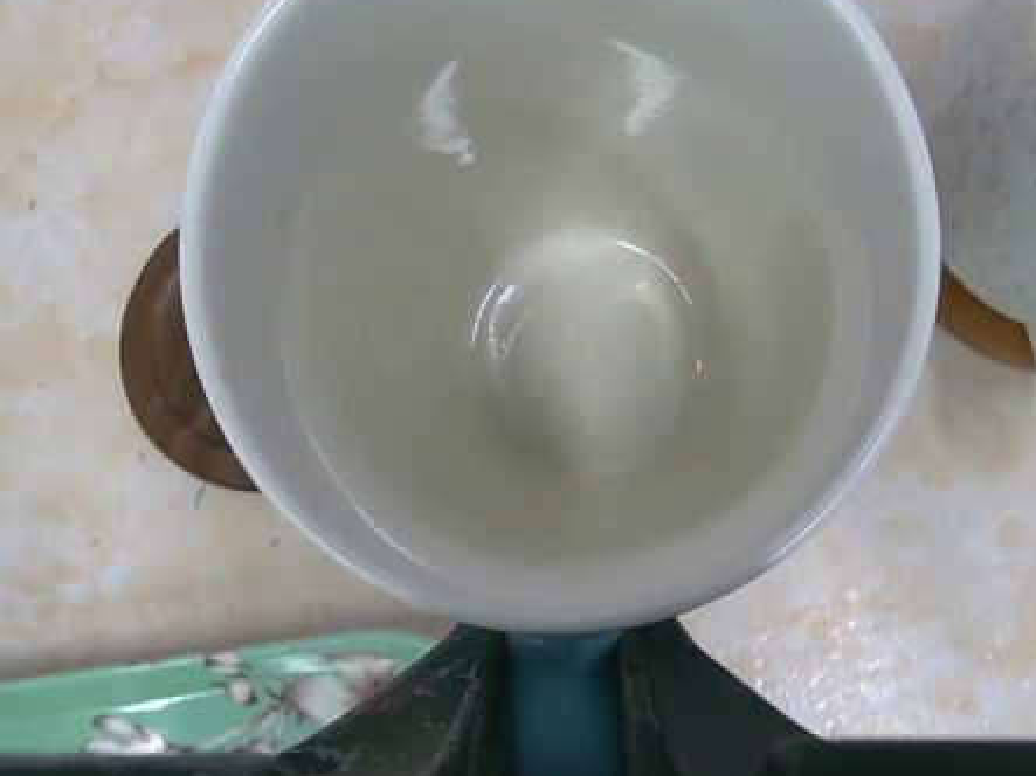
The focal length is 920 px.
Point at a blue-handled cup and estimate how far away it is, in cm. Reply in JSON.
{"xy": [560, 204], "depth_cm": 14.1}
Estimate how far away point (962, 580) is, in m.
0.26
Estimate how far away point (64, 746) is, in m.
0.26
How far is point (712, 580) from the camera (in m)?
0.10
